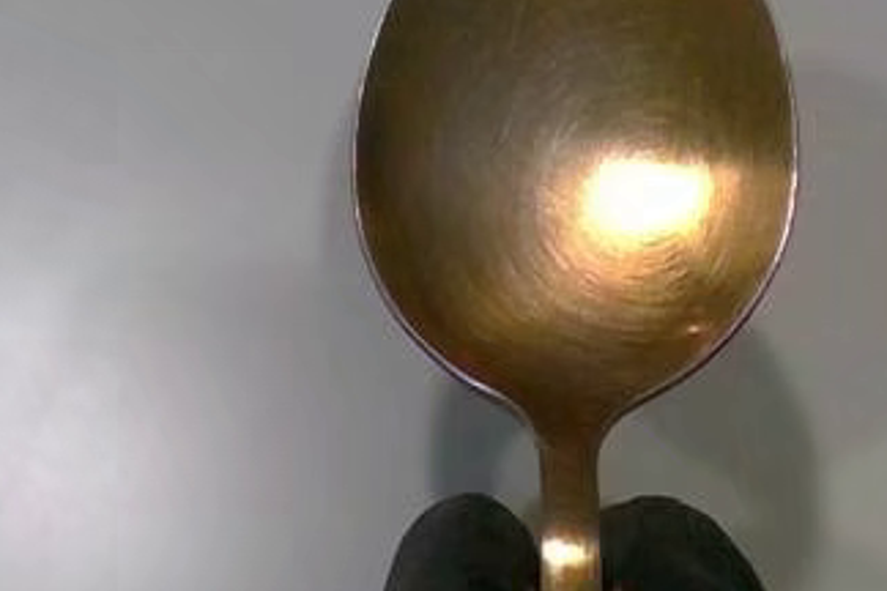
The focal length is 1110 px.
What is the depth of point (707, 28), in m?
0.112
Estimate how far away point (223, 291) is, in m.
0.144
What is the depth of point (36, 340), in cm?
14.1
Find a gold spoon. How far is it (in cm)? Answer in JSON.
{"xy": [573, 157], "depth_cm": 11.0}
